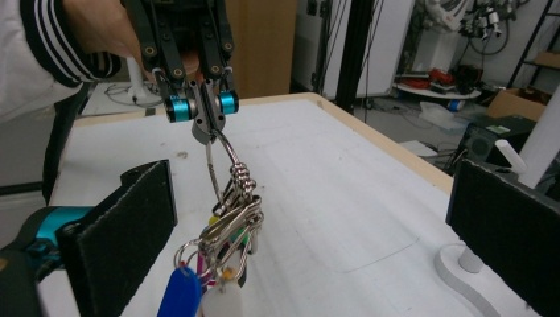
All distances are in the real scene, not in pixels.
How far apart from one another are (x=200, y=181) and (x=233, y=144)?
0.392 feet

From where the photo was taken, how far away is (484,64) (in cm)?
283.7

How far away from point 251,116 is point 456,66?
10.287ft

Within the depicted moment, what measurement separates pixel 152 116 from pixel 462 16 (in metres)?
2.804

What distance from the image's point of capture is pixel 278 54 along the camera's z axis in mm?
2012

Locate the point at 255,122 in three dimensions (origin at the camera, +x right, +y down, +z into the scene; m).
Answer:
(-0.050, -0.075, 0.599)

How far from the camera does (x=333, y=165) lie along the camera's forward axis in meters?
0.471

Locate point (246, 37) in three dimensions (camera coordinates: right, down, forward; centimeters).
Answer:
(-21.7, -78.2, 185.8)

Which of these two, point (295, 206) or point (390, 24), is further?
point (390, 24)

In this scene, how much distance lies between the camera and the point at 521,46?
8.403 feet

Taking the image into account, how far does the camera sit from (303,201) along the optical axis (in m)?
0.390

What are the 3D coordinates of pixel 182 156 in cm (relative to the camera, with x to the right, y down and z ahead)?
(-15.8, -0.3, 46.9)

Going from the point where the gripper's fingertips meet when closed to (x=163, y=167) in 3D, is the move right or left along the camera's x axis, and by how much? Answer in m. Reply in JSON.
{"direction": "left", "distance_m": 0.043}

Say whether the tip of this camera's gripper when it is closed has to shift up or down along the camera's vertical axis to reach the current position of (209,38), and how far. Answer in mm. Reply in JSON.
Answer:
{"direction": "up", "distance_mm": 91}

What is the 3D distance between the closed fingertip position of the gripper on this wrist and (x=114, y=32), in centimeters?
17.8

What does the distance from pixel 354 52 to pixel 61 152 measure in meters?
1.231

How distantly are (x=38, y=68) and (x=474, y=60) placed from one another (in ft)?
11.670

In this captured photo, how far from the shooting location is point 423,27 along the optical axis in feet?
8.671

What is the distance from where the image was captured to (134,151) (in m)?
0.474

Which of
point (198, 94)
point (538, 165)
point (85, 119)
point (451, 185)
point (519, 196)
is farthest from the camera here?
point (85, 119)

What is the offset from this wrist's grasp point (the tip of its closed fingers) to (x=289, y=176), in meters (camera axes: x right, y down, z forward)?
(0.007, 0.021, 0.325)

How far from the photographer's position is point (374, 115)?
2401 mm

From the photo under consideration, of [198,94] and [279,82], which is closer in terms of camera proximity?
[198,94]

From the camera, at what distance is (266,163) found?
467 mm

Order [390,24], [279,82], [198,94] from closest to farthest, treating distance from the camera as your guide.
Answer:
[198,94] < [279,82] < [390,24]

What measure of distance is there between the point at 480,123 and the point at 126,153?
1.622 m

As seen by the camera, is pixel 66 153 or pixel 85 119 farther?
pixel 85 119
